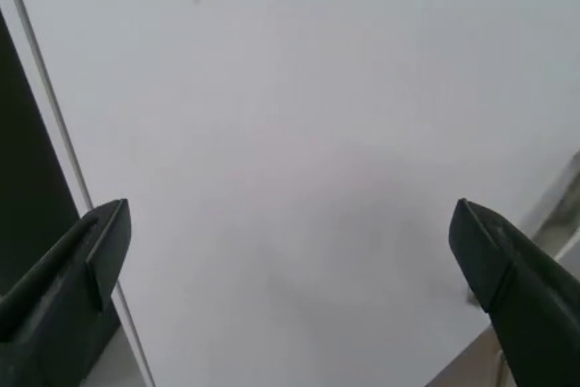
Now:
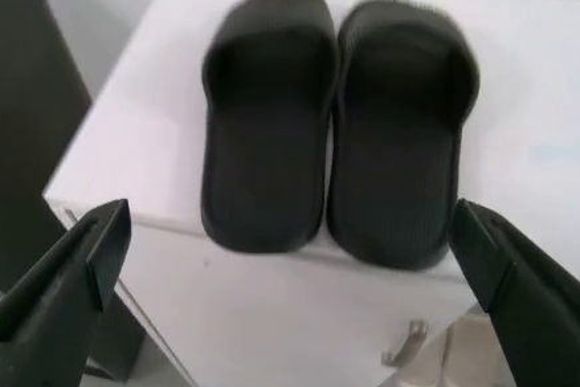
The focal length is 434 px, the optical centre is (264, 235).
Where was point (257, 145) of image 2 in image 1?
out of view
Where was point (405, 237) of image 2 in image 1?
out of view
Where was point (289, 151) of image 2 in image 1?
out of view
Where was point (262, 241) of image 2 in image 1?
out of view
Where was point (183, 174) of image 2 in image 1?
out of view
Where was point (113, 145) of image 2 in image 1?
out of view
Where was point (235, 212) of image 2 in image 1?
out of view
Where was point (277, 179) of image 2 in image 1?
out of view
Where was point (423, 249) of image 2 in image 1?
out of view
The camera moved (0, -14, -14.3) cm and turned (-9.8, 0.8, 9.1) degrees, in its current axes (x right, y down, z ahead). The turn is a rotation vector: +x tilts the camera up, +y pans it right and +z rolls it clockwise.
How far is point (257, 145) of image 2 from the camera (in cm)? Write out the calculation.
Match in image 1: out of view, so can't triangulate
Depth: about 29.0 cm
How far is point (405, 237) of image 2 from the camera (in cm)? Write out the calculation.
Match in image 1: out of view, so can't triangulate
Depth: about 26.0 cm
